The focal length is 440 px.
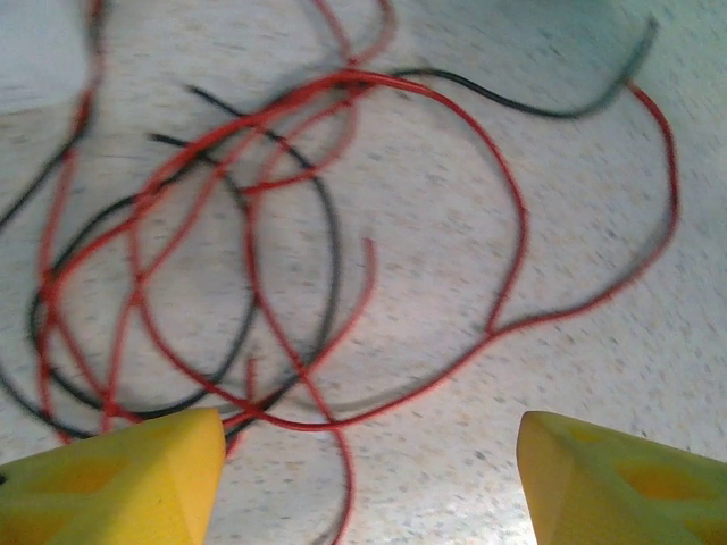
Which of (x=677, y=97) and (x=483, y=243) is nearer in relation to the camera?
(x=483, y=243)

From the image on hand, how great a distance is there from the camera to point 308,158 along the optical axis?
0.199m

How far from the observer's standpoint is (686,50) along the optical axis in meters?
0.230

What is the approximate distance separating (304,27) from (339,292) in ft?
0.407

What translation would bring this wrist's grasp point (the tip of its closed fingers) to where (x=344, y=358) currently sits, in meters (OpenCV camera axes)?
(-0.009, 0.004, 0.101)

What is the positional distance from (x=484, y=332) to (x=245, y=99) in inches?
5.95

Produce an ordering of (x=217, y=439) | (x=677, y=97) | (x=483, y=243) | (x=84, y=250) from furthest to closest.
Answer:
(x=677, y=97) > (x=483, y=243) > (x=84, y=250) > (x=217, y=439)

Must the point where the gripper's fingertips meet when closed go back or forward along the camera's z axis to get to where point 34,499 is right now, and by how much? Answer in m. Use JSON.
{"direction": "back", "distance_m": 0.034}

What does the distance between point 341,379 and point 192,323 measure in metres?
0.068

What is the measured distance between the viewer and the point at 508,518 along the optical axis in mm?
197

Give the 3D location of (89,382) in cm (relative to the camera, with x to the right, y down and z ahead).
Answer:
(-11.0, 4.4, 17.6)

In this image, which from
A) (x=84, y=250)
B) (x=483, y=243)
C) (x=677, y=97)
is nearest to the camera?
(x=84, y=250)

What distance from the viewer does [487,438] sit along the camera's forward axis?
0.199 metres

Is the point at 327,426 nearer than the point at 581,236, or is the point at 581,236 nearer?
the point at 327,426

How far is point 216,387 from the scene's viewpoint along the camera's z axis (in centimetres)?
18.1

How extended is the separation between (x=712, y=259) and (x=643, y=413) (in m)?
0.086

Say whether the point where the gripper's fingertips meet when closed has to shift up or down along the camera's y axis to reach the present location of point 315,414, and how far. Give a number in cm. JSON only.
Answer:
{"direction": "down", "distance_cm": 2.7}

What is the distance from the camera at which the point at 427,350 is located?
0.199 metres

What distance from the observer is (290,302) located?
19.3 centimetres

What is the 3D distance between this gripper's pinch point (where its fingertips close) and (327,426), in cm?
9.8

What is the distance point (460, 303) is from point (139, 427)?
150 millimetres

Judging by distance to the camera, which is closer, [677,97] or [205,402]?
[205,402]

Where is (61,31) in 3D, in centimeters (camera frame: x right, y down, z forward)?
(-9.9, -7.9, 14.3)

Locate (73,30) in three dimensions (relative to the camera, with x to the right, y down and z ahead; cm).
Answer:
(-10.2, -8.5, 15.4)

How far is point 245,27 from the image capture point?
0.201 meters

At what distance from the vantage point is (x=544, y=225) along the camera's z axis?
0.211 metres
